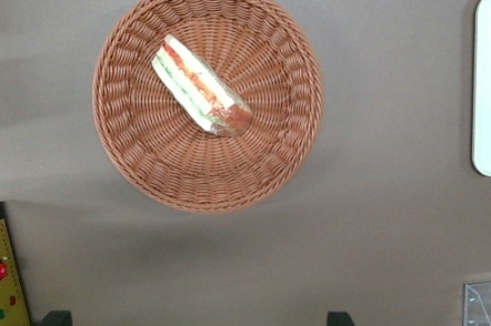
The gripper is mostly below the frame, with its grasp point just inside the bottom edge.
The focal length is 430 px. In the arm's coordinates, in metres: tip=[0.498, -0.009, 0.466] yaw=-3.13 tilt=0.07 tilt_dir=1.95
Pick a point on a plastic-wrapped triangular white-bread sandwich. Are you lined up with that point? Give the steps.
Plastic-wrapped triangular white-bread sandwich: at (218, 109)
Where the gripper would land: (216, 144)
Offset right in the picture ≈ 0.005 m
Offset up in the picture ≈ 0.057 m
Picture right, in the arm's axes = (cos(yaw), sin(yaw)) = (cos(-3.13), sin(-3.13)) = (-1.000, -0.012)
Picture up, in the arm's axes = (-sin(yaw), cos(yaw)) = (0.012, -1.000)
Move = offset right * picture right + offset up * picture up = 0.005 * (-1.000, -0.012) + 0.057 * (0.012, -1.000) = (-0.004, -0.057) m
Target = tip + move = (0.498, -0.009) + (-0.004, -0.057) = (0.494, -0.066) m
Distance to move = sqrt((-0.004)^2 + (-0.057)^2) = 0.057 m
Lined up (within 0.02 m)? 0.057 >= 0.02, so no
